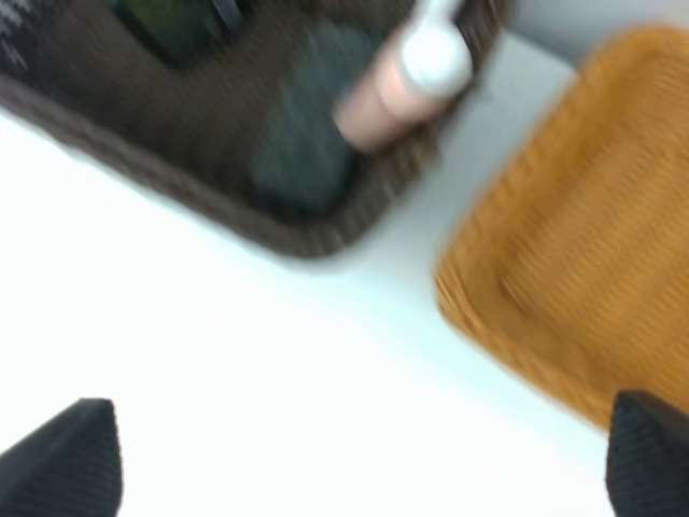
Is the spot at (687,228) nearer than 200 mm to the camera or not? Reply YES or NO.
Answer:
NO.
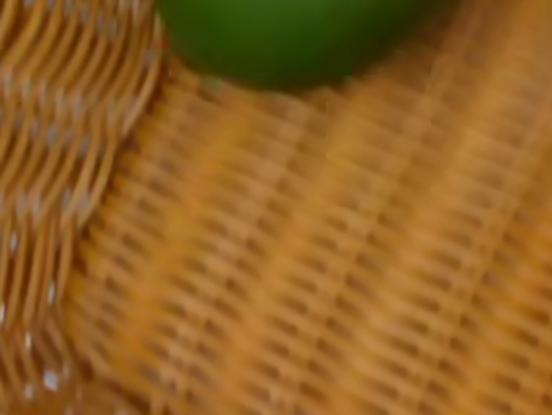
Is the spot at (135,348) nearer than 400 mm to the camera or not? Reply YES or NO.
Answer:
YES.
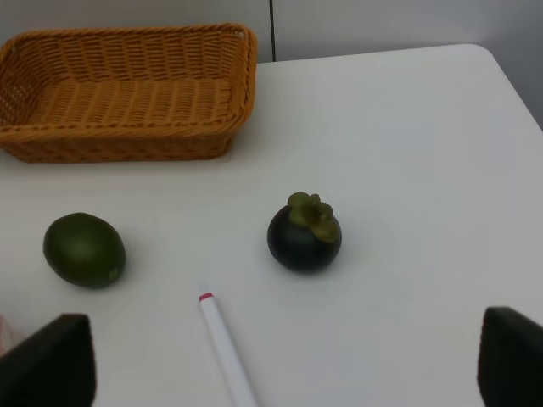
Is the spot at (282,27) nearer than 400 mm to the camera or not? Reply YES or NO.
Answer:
NO.
